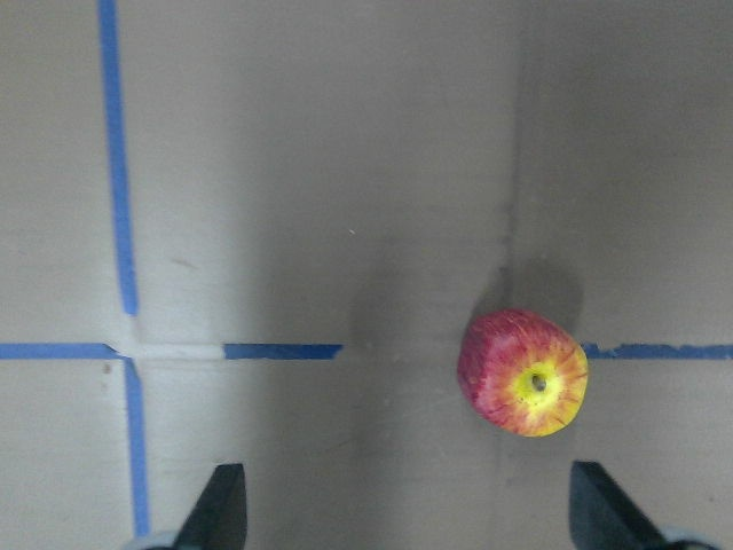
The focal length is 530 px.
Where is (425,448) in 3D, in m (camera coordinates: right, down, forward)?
(0.036, 0.116, 0.351)

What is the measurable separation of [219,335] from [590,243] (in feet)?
0.786

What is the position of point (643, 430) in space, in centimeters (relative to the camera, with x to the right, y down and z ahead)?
(18.5, 10.6, 36.0)

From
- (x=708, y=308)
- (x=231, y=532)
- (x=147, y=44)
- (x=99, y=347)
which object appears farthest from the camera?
(x=708, y=308)

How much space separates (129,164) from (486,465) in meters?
0.295

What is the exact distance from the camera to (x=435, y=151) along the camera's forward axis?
318mm

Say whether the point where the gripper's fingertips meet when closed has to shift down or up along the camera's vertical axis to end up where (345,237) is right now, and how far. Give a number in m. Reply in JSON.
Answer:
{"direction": "up", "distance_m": 0.081}

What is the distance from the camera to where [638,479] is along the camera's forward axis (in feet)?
1.203

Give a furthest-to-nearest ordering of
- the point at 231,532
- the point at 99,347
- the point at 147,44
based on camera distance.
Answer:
the point at 99,347
the point at 147,44
the point at 231,532

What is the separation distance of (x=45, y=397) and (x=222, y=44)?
23.9cm

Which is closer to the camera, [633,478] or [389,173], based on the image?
[389,173]

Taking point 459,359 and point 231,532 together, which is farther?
point 459,359

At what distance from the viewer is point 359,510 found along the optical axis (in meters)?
0.356

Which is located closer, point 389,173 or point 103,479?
point 389,173

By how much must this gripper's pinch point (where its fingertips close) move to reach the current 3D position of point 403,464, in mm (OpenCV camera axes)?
(10, 68, 192)

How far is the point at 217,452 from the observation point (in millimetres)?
342

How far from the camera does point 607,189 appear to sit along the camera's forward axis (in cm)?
33.0

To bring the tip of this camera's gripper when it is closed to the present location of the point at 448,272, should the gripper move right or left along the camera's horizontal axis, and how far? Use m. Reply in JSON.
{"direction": "right", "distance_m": 0.036}

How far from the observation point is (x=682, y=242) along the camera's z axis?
1.112 ft

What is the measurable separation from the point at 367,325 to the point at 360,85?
0.475ft

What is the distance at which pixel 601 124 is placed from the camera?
1.057 ft

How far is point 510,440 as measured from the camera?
0.355m

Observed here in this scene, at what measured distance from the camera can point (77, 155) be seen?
0.304m

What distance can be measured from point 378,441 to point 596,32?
286 millimetres

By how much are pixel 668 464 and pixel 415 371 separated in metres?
0.192

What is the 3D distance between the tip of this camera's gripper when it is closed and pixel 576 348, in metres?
0.160

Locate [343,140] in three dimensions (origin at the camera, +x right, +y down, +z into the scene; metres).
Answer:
(-0.017, -0.079, 0.313)
